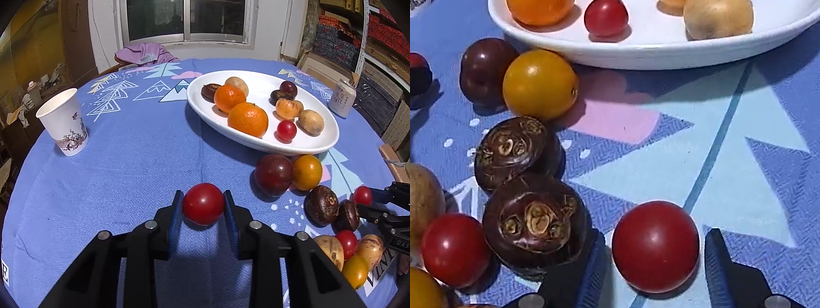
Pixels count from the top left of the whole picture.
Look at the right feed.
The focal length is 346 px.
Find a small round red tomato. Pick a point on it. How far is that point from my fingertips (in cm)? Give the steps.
Where the fingertips would meet: pixel (659, 247), depth ≈ 12.9 cm
Small round red tomato: pixel (655, 246), depth ≈ 10.6 cm
Forward = object depth − fingertip depth = 10.6 − 12.9 = -2.3 cm
Right of the fingertips ≈ -0.1 cm
Down from the fingertips ≈ -0.7 cm
Total distance = √(forward² + right² + down²) = √((-2.3)² + (-0.1)² + (-0.7)²) = 2.4 cm
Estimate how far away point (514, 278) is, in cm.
12.6
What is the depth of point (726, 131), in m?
0.167
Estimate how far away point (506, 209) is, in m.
0.118
